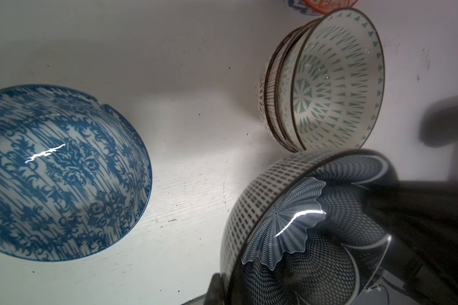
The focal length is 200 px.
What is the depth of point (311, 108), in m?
0.227
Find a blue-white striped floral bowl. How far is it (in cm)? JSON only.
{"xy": [45, 174], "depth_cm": 17.2}
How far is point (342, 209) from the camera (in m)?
0.141
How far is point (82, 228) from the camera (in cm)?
17.3
